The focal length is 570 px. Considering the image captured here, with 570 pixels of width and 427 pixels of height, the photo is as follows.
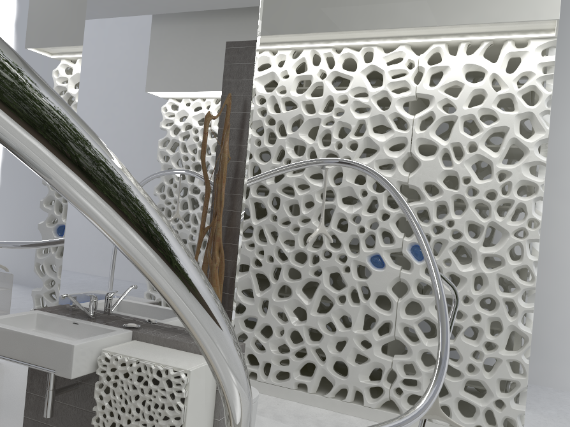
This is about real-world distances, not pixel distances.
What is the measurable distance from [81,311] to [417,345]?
2.67 metres

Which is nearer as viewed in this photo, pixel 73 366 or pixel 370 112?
pixel 73 366

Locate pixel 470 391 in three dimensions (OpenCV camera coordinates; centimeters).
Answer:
(175, 169, 544)

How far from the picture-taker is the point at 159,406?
2.38 metres

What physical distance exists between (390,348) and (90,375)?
2.84 metres

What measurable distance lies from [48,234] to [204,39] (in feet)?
13.7

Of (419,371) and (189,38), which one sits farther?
(419,371)

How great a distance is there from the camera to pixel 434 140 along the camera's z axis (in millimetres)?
4551

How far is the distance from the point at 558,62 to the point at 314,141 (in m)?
3.20

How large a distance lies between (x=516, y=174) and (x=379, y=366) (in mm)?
1878

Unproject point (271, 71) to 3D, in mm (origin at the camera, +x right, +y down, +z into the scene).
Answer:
(-126, -1305, 5152)

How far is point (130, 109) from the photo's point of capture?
2.98 metres

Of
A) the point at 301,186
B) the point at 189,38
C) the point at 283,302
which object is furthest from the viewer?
the point at 301,186

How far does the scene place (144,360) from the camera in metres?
2.45

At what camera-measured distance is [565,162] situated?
20.4 ft

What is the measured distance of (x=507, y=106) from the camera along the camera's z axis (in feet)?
17.3

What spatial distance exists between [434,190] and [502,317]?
5.52ft

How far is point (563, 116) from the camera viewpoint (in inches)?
246

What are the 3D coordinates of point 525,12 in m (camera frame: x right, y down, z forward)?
(1.67, -1.40, 3.94)

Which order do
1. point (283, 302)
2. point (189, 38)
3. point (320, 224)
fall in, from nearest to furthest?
point (189, 38) < point (320, 224) < point (283, 302)

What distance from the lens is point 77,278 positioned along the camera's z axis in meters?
3.09

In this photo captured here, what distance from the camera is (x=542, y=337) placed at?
6267mm

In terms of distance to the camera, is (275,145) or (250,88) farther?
(275,145)
